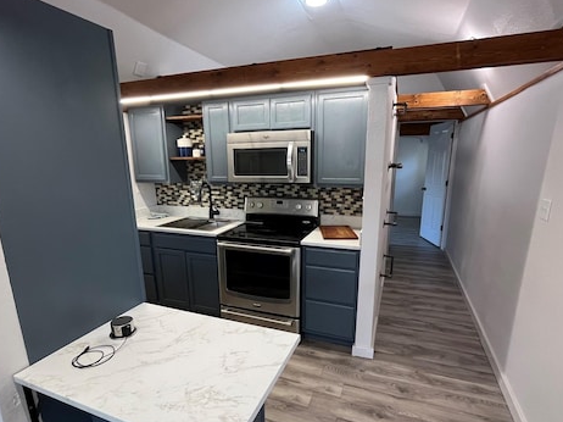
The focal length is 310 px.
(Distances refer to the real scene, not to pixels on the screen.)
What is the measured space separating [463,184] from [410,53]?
314 cm

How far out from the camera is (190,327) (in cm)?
139

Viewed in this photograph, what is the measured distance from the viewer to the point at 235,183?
328cm

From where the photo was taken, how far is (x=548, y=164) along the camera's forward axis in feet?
6.29

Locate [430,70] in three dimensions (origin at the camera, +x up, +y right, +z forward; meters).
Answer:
(0.82, 0.88, 1.93)

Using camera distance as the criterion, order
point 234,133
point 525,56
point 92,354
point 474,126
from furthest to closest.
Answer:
1. point 474,126
2. point 234,133
3. point 525,56
4. point 92,354

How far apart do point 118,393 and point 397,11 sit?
286 centimetres

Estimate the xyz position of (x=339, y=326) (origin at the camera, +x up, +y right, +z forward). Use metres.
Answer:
(-0.99, 0.49, 2.56)

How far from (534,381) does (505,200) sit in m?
1.46

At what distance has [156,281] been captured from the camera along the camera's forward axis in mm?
3213

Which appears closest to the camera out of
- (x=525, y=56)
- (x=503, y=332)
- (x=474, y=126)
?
(x=525, y=56)

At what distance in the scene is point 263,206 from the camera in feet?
10.8

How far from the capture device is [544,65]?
2.10 m

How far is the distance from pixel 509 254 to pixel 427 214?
13.4ft

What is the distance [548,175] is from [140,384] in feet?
7.87

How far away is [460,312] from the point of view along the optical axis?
129 inches

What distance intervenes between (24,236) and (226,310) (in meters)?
2.06

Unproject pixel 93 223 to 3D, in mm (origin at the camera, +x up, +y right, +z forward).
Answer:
(-66, -860, 1395)

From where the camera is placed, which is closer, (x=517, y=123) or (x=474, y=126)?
(x=517, y=123)

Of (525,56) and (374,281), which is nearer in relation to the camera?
(525,56)

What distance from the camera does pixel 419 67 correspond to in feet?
6.32

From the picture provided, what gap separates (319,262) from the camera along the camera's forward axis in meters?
2.56

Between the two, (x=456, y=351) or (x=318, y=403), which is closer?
(x=318, y=403)
